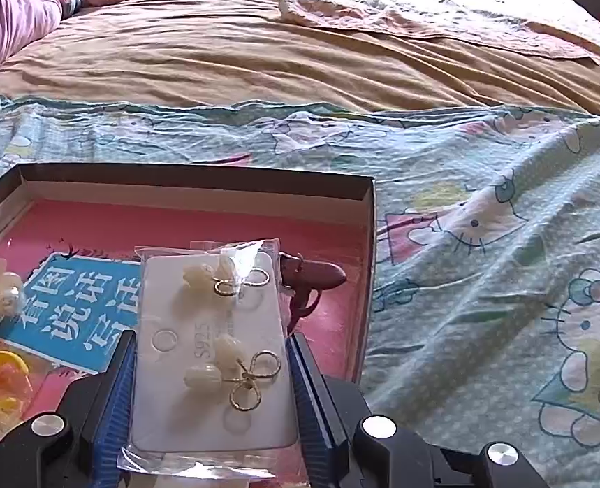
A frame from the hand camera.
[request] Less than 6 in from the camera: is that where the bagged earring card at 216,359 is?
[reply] Yep
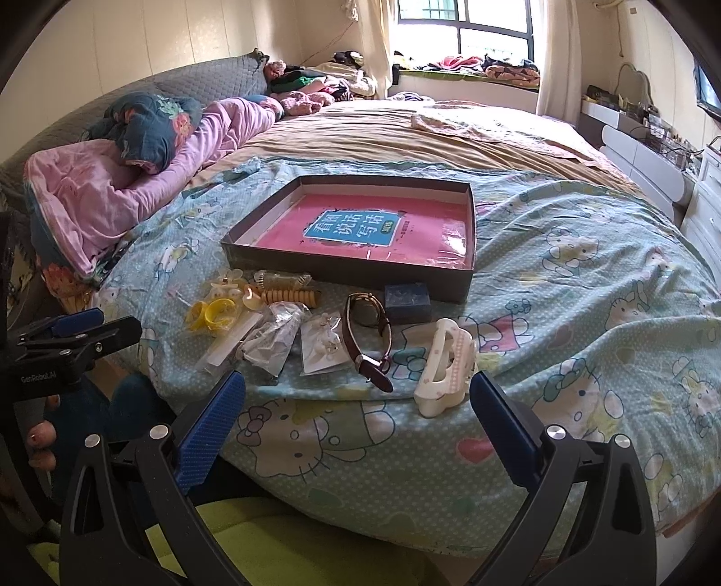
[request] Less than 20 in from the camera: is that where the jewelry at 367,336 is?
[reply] Yep
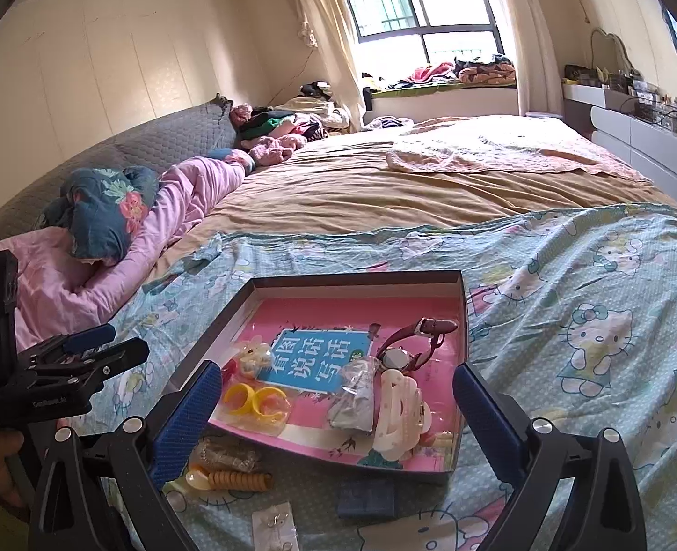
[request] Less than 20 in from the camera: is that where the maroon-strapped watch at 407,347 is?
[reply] Yep
